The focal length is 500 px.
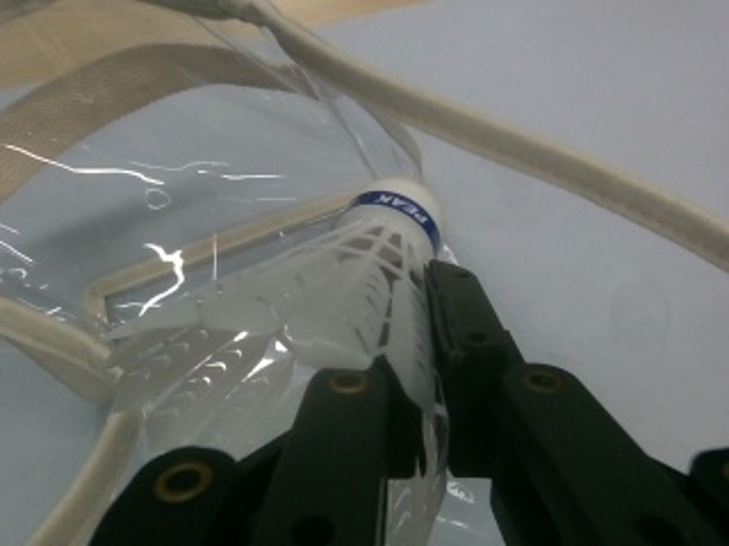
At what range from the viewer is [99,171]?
0.293 metres

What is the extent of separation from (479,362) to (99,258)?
0.865 ft

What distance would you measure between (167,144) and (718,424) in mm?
390

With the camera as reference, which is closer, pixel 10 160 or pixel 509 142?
pixel 509 142

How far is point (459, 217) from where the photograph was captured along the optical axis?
0.324 meters

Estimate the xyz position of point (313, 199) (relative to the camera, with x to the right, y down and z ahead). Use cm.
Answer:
(-3.2, -4.6, 30.8)

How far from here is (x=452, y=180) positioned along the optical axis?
0.331 m

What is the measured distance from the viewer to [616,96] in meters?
0.378

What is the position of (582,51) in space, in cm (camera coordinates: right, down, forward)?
(17.2, -17.5, 38.6)

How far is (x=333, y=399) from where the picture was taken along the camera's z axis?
0.229 feet

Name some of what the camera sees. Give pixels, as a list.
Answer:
- white shuttlecock [377, 267]
- clear bag [58, 171]

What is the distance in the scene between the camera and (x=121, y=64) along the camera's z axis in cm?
19.7

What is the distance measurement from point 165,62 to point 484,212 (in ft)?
0.691

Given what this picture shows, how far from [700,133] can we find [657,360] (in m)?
0.194

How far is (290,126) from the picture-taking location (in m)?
0.322

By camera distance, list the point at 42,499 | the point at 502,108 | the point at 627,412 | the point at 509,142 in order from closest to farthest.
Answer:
the point at 509,142, the point at 42,499, the point at 627,412, the point at 502,108

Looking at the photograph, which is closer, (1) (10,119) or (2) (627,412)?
(1) (10,119)

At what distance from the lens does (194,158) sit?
30.5cm
